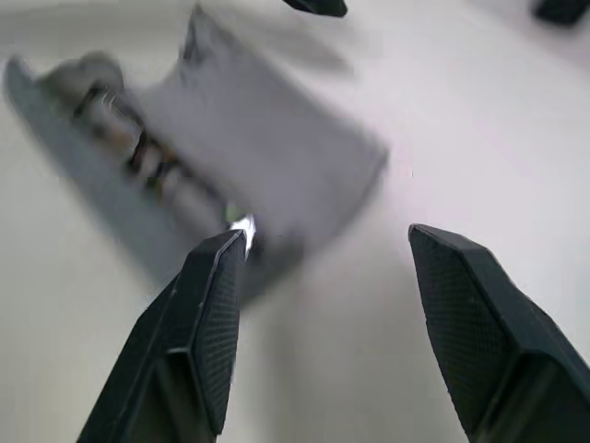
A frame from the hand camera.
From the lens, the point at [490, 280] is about 6.6 cm away.
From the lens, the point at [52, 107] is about 20.4 cm away.
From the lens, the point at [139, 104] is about 21.3 cm away.
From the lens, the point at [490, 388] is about 6.1 cm away.
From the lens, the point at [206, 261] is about 7.3 cm away.
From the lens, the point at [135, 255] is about 15.4 cm away.
